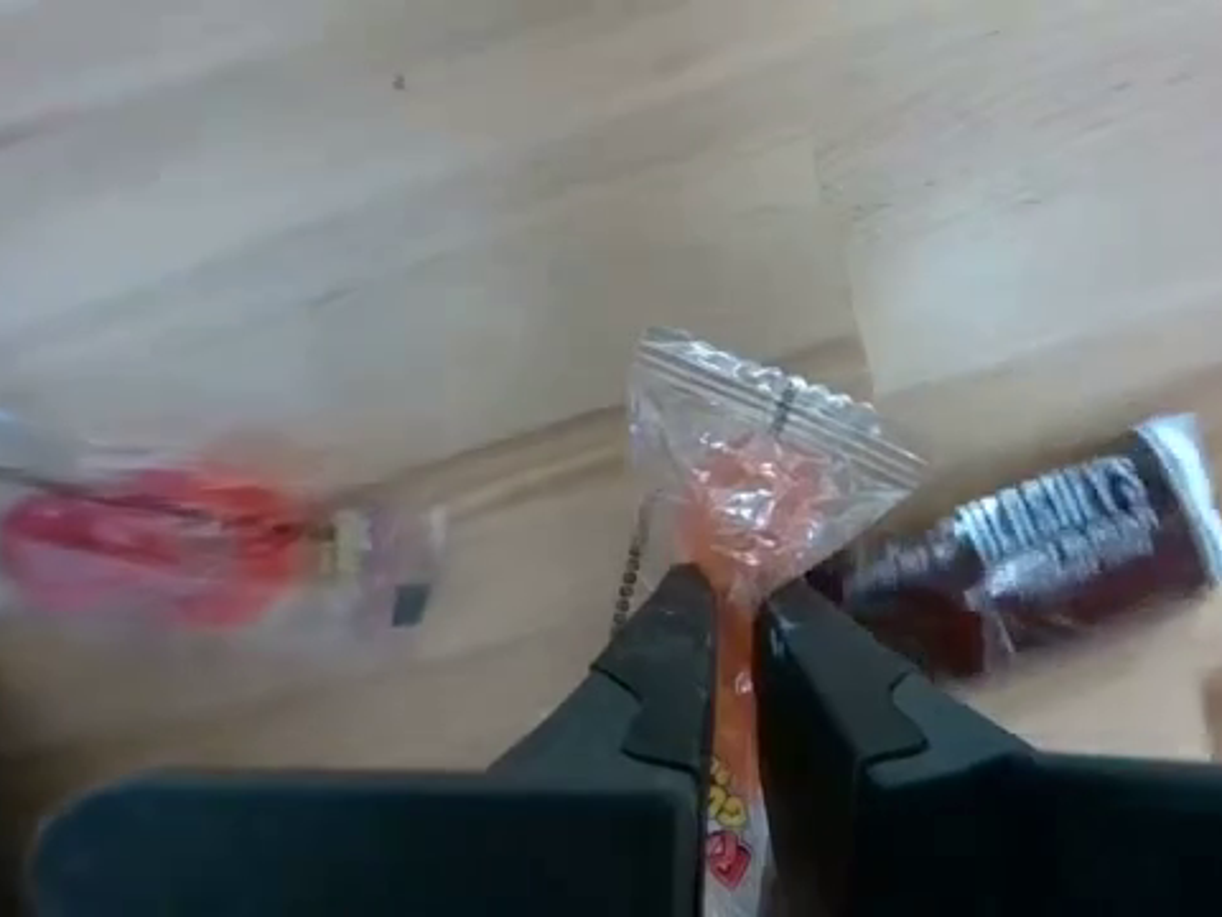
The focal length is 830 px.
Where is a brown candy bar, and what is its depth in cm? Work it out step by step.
Position in the image: (1098, 538)
Edge pixels: (1009, 487), (1074, 633)
Span in pixels = √((1074 - 1009)² + (633 - 487)²) = 160 px
Actual span ≈ 2.7 cm
Depth = focal length · actual span / span in pixels = 830 · 2.7 / 160 = 14.0 cm
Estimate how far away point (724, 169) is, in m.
0.129
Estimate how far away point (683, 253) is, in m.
0.132
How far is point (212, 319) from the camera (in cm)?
13.0
